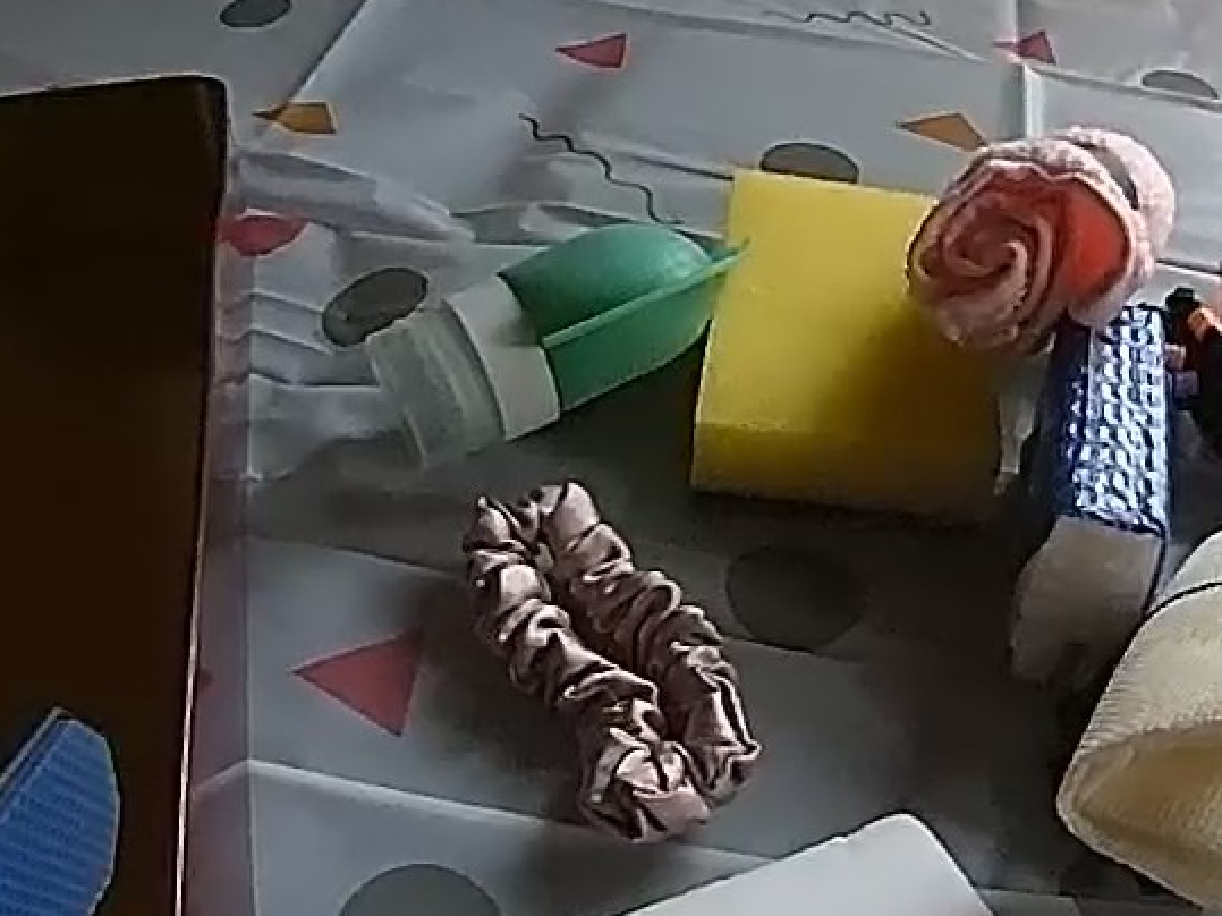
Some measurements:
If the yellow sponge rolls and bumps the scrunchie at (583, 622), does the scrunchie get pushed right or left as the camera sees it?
Left.
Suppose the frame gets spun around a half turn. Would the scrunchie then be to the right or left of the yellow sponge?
Right.
